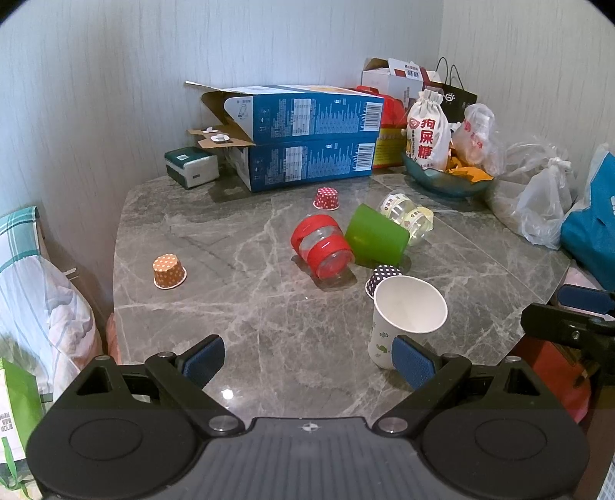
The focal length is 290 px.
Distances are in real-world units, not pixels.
how far between pixel (376, 100) and pixel (226, 366)
A rough figure will do. Answer in a sentence. -> Measured in 3D, the distance from pixel (376, 100) to pixel (226, 366) is 60 cm.
How far off is pixel (236, 111) from pixel (150, 112)? A rough figure will do. Answer in a sentence. -> distance from pixel (150, 112) to pixel (236, 111) is roughly 30 cm
In terms of depth, which comes first from the camera: pixel (495, 105) or pixel (357, 443)? Answer in a sentence. -> Checking pixel (495, 105) against pixel (357, 443), the one with less depth is pixel (357, 443).
For this image, determine the depth of pixel (150, 112). A rough figure will do. Answer in a sentence. -> Pixel (150, 112) has a depth from the camera of 54 cm.
